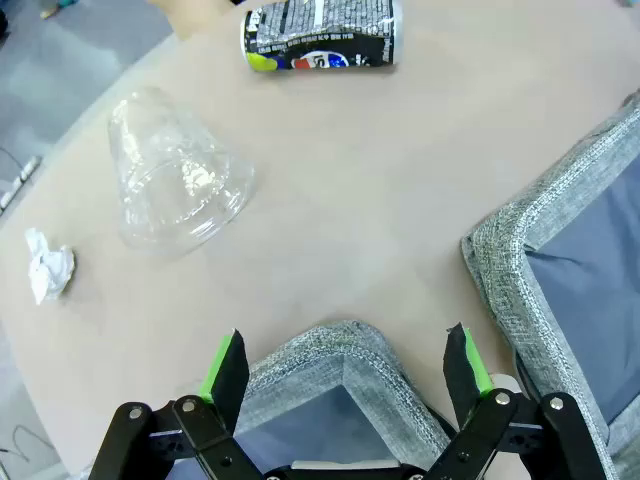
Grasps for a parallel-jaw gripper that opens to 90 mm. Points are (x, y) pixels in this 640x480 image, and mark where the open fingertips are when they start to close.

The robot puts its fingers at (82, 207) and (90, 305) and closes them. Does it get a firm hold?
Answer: No

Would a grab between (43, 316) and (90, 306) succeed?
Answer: No

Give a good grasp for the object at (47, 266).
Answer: [[53, 220], [59, 311]]

